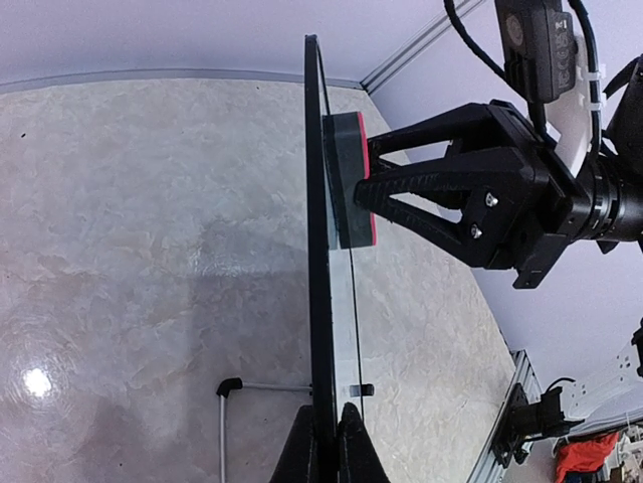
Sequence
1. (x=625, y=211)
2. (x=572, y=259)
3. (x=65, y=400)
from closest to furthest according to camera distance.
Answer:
(x=625, y=211) → (x=65, y=400) → (x=572, y=259)

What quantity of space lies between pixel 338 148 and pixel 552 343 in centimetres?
79.6

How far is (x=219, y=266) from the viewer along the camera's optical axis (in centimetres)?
33.9

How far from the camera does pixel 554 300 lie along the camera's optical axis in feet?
2.17

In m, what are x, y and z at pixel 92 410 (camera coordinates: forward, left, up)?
(0.210, 0.175, -0.127)

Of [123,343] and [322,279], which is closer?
[322,279]

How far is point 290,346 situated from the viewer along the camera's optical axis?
1.156 feet

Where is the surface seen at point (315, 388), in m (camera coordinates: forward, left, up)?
(0.083, 0.002, -0.036)

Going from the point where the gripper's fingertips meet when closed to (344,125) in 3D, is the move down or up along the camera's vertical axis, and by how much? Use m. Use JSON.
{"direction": "up", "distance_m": 0.102}

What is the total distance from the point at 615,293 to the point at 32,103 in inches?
38.90

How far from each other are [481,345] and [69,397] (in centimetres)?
64.1

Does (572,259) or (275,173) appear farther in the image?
(572,259)

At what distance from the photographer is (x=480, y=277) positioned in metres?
0.76

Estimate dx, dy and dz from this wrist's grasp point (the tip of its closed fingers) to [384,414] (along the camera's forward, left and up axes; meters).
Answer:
(0.296, -0.073, -0.156)

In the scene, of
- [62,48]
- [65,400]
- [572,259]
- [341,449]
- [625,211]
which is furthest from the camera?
[572,259]

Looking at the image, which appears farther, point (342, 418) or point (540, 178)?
point (540, 178)

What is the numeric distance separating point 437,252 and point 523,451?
457mm

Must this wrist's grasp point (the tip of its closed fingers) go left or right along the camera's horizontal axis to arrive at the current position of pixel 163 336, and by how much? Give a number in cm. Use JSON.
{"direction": "left", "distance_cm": 13.7}

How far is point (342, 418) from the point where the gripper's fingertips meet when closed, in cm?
1.3

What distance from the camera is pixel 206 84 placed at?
0.43m

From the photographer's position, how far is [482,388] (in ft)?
1.81

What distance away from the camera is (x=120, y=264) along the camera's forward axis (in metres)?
0.27

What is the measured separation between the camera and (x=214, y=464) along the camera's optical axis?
0.25 meters

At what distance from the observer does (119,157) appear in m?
0.31

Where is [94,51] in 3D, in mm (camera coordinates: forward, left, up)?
(314, 266, 222)

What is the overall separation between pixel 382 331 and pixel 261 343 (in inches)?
7.07

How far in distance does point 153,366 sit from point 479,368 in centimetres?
54.1
